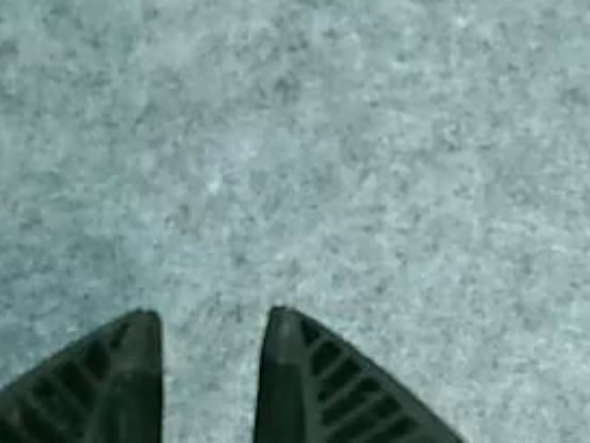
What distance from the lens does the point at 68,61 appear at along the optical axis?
0.153 m

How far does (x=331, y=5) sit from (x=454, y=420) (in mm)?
75

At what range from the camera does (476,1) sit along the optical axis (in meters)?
0.181

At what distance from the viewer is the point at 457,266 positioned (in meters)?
0.177

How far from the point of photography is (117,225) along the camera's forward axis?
155 millimetres

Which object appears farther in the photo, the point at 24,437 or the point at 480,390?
the point at 480,390

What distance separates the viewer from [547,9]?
187mm

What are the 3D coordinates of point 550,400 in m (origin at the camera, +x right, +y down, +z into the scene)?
(0.045, 0.031, 0.183)

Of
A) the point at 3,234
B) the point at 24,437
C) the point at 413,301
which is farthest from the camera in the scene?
the point at 413,301

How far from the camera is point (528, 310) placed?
182 mm

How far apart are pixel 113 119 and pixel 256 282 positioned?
0.117 feet

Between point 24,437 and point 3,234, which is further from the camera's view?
point 3,234

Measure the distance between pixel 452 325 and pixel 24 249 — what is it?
7.5cm

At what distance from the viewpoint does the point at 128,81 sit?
157mm

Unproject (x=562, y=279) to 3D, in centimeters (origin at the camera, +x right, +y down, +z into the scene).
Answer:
(4.8, 1.0, 18.5)

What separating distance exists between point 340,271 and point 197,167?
30mm

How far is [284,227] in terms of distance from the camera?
165mm

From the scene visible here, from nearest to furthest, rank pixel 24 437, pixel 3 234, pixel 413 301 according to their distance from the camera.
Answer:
pixel 24 437 < pixel 3 234 < pixel 413 301

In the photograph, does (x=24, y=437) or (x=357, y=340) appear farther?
(x=357, y=340)

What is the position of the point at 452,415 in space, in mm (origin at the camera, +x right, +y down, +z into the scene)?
(27, 33, 176)

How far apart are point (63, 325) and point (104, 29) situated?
0.157ft

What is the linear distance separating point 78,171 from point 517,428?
89 mm

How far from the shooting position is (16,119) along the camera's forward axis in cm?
15.0
